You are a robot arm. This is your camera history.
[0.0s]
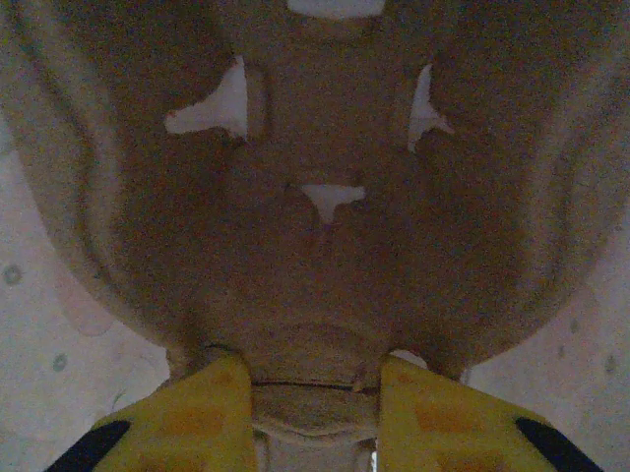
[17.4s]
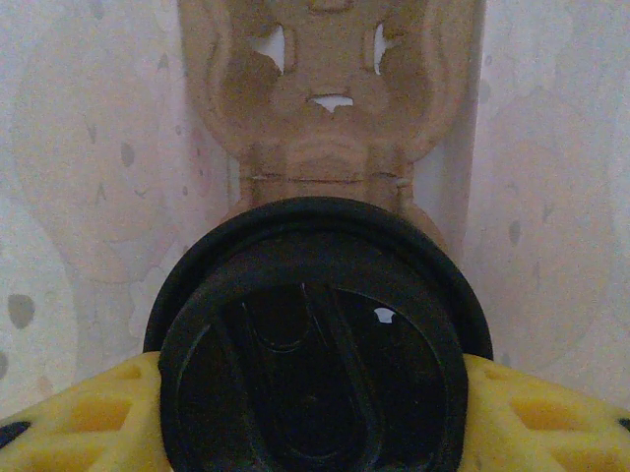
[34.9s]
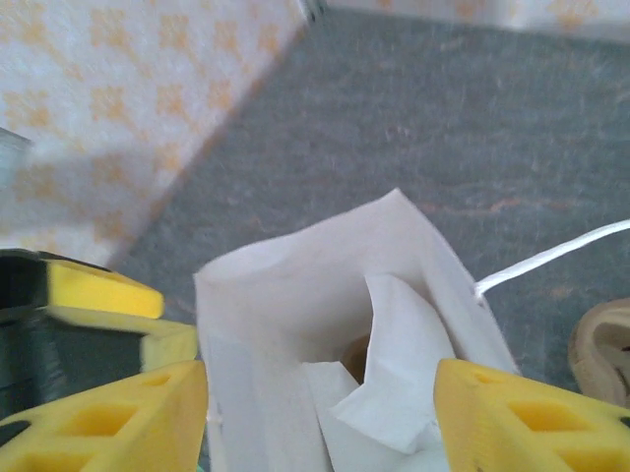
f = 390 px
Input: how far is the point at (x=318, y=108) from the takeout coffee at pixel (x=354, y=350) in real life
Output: A string stretched from the takeout coffee at pixel (x=354, y=350) to the point at (x=318, y=108) would measure 39.7 cm.
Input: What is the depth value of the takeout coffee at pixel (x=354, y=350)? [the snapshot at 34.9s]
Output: The z-distance from the camera to the takeout coffee at pixel (x=354, y=350) is 36.6 cm.
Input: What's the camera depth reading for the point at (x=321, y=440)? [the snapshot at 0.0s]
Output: The picture puts the point at (x=321, y=440) at a depth of 8.1 cm.
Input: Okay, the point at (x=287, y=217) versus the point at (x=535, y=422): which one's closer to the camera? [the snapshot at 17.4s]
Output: Of the point at (x=535, y=422) and the point at (x=287, y=217), the one nearer the lens is the point at (x=535, y=422).
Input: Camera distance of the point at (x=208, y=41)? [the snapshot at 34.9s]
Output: From the lens, the point at (x=208, y=41) is about 60.6 cm away.
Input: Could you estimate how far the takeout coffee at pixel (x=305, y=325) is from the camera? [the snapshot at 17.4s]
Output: The takeout coffee at pixel (x=305, y=325) appears at a camera distance of 8.2 cm.
